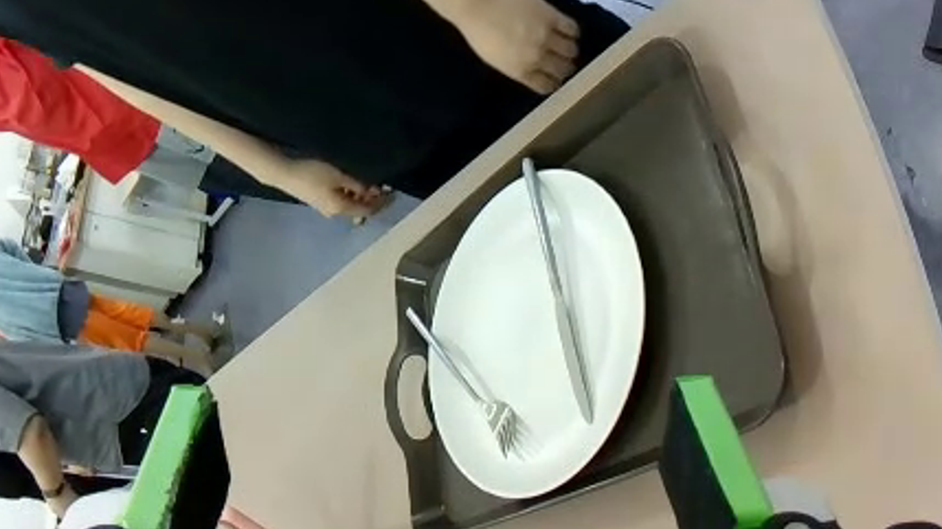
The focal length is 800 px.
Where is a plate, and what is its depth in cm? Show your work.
Location: (492, 317)
Opposite edges: (521, 496), (553, 169)
Size in the image = √((553 − 521)² + (496 − 169)²) = 329 px
Real size ≈ 25.4 cm
Distance from the camera = focal length × real size ÷ size in the image = 800 × 25.4 ÷ 329 = 61.8 cm
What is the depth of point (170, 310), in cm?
464.0
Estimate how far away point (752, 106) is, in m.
0.514
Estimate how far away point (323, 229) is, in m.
3.230
